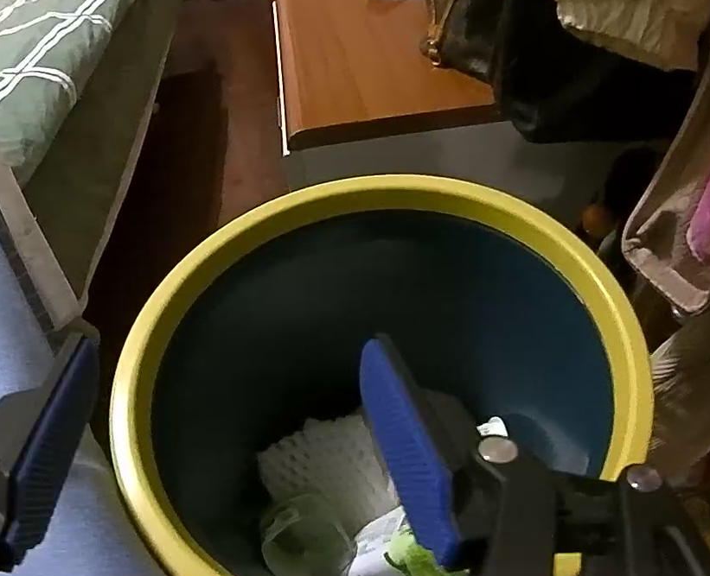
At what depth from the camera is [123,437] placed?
0.657ft

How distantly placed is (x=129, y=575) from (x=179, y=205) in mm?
1509

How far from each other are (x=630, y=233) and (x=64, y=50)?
101.8cm

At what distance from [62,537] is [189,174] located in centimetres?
162.5

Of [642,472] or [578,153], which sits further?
[578,153]

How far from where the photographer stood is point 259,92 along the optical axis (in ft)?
6.288

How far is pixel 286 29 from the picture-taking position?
0.758m

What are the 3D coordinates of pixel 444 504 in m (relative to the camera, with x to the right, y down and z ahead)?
(0.015, 0.033, 0.076)

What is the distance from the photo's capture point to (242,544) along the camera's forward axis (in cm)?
28.0

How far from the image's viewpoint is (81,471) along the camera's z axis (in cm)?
16.1

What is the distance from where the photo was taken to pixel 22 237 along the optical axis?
1.455ft

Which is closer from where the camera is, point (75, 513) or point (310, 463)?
point (75, 513)

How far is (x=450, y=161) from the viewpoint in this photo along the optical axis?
607 mm

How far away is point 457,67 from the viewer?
0.608 m

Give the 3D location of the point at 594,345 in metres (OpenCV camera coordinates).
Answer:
(0.119, 0.031, 0.242)

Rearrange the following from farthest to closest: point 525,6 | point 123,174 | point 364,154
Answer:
1. point 123,174
2. point 364,154
3. point 525,6

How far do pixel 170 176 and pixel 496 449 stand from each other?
5.589 feet
